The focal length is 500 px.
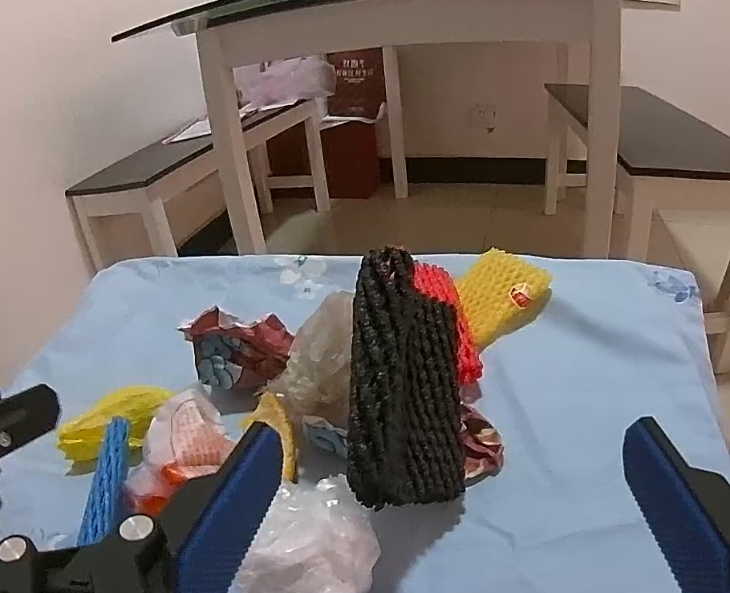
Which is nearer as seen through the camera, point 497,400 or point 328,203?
point 497,400

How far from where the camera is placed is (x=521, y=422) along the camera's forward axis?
0.834 feet

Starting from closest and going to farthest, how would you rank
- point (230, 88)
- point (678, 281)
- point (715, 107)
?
1. point (678, 281)
2. point (230, 88)
3. point (715, 107)

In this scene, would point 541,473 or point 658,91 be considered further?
point 658,91

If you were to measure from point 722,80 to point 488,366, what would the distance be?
182.3 cm

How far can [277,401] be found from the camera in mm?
262

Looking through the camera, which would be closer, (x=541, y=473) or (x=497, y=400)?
(x=541, y=473)

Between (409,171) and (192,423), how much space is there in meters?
1.84

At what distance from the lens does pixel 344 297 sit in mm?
226

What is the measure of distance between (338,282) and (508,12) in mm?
445

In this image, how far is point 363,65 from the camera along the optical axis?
166.3cm

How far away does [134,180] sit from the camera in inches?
39.84

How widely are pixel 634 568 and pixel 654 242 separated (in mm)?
1441

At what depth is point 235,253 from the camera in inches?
66.89

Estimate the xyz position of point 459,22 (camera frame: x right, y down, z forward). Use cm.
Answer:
(11.4, -37.0, 58.6)

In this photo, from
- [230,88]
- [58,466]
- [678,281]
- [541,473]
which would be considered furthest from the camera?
[230,88]

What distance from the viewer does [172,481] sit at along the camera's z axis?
206 mm

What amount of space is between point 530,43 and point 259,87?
3.222 feet

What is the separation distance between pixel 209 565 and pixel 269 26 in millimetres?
756

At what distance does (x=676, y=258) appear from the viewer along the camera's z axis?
4.092ft

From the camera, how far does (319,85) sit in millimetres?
1576

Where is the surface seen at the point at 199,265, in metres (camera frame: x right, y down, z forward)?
(-0.157, -0.029, 0.446)

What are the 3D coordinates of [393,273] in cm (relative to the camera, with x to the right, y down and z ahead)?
(1.1, -0.9, 19.3)
